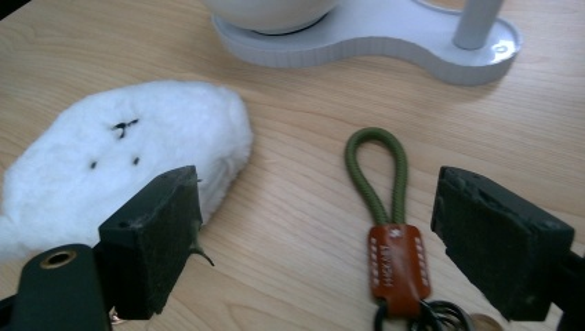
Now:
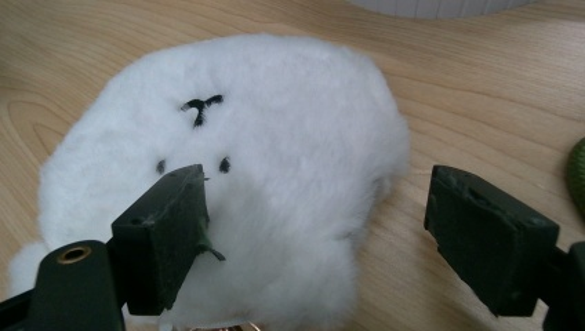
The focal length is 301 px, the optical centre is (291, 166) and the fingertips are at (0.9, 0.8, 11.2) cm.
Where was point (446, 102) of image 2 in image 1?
[289, 119]
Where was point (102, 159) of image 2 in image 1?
[51, 161]
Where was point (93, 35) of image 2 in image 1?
[48, 83]
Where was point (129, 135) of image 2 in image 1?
[71, 146]
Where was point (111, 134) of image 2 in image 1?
[58, 146]
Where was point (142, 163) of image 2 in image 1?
[80, 162]
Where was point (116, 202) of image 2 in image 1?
[60, 187]
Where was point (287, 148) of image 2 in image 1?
[171, 144]
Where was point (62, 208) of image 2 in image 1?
[21, 193]
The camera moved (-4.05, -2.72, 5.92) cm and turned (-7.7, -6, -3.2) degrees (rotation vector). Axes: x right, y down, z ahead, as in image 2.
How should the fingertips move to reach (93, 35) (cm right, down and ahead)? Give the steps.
Same point in image 1: (48, 83)
Lens distortion: small
Without the rotation = (48, 83) rotated by (7.7, 6, 3.2) degrees = (92, 33)
Disparity in y = 33 - 35 = -2 px, too small to triangulate
Depth ≈ 21.7 cm
Right of the camera ≈ -14.5 cm
Down from the camera ≈ -9.6 cm
Offset = (right, down, depth) - fingertips = (-14.5, -9.6, 21.7) - (0.9, 0.8, 11.2) = (-15.4, -10.4, 10.5) cm
Is that point where the fingertips would close? no
